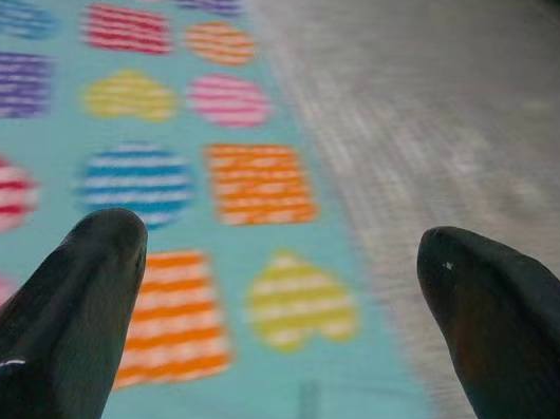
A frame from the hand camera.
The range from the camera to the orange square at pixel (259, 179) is 0.600 metres.
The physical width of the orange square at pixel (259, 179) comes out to 0.141 metres.
